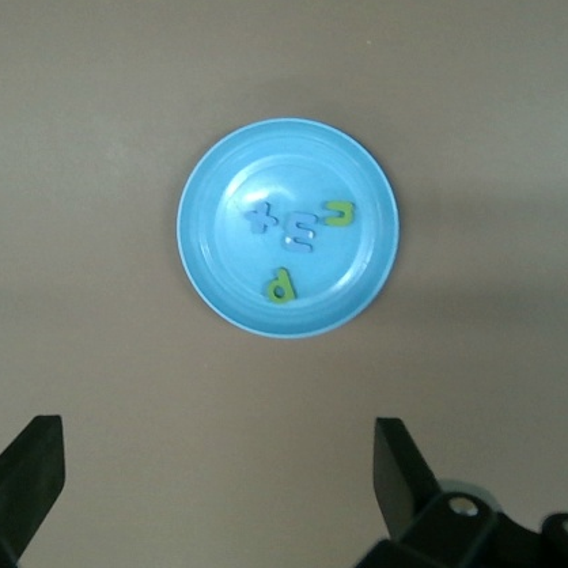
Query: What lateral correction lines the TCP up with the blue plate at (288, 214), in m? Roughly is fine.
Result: 0.04 metres right
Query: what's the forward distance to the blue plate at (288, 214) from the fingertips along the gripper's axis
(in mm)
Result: 339 millimetres
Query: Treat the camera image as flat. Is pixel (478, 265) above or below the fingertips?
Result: above
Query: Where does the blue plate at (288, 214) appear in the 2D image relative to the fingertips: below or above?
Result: above
